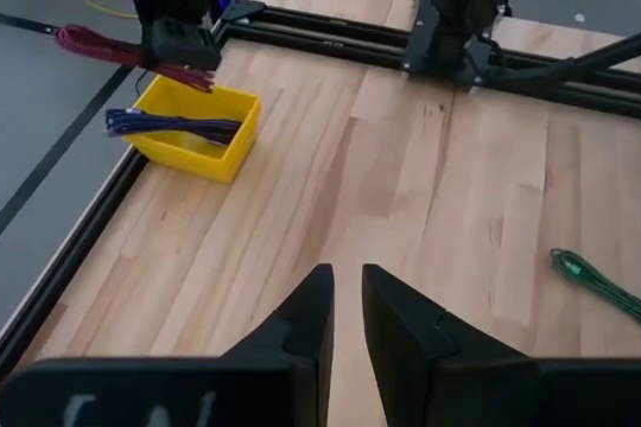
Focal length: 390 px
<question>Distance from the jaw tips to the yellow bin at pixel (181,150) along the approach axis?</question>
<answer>Roughly 362 millimeters</answer>
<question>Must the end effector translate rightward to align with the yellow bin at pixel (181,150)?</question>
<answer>No</answer>
